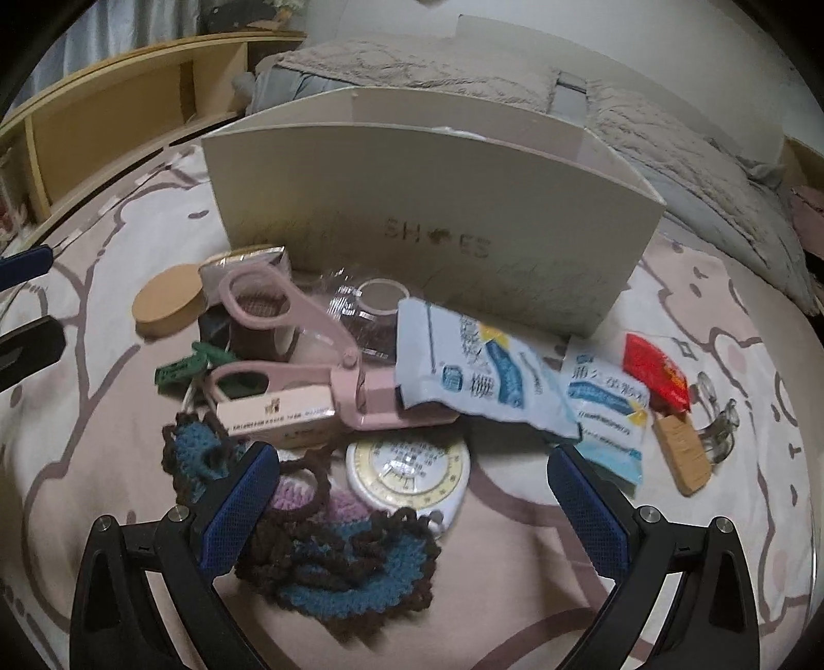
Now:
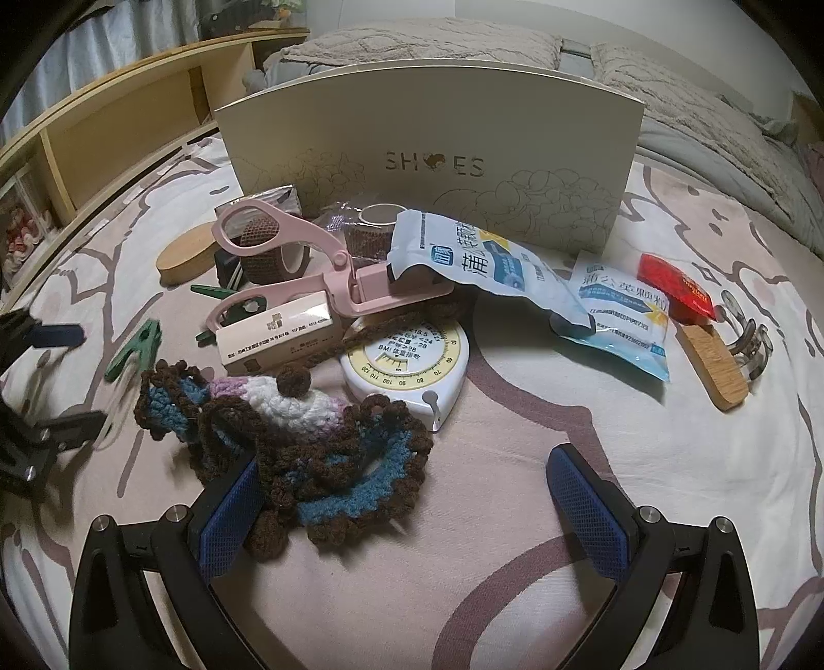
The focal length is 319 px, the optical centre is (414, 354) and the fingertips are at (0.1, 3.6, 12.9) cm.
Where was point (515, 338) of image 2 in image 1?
[510, 445]
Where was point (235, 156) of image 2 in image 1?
[220, 191]
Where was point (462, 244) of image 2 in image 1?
[467, 355]
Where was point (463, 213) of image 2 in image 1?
[461, 289]
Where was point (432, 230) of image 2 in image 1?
[439, 339]
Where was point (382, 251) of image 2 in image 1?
[380, 340]
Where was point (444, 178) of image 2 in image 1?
[446, 254]
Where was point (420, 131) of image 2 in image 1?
[424, 200]
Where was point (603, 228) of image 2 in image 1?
[597, 316]
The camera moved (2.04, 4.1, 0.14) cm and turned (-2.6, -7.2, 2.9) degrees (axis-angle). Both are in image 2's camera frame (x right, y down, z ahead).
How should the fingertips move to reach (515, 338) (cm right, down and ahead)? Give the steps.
Match in image 1: (510, 445)
Lens distortion: small
Without the rotation = (510, 445) rotated by (2.6, 7.2, -2.9) degrees = (559, 427)
Shift in y = 427 - 338 = 89 px
Pixels from centre = 427 - 354 = 73 px
Depth = (focal length * move down - pixels from centre * move ahead) / shift = (319 * 4.1 - 73 * 0.14) / 89 = (1307.9 - 10.22) / 89 = 1297.68 / 89 = 14.6 cm
Right of the camera: about 4.8 cm
Down from the camera: about -0.8 cm
Offset = (right, down, depth) - fingertips = (4.8, -0.8, 14.6) - (0.1, 3.6, 12.9) = (4.7, -4.4, 1.7) cm
Between the fingers? no
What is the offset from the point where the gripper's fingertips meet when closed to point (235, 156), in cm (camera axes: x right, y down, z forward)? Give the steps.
Match in image 1: (220, 191)
Lens distortion: too large to triangulate
Estimated depth: about 19.8 cm
Right of the camera: about -15.1 cm
Down from the camera: about -16.6 cm
Offset = (right, down, depth) - fingertips = (-15.1, -16.6, 19.8) - (0.1, 3.6, 12.9) = (-15.2, -20.2, 6.9) cm
Between the fingers? no
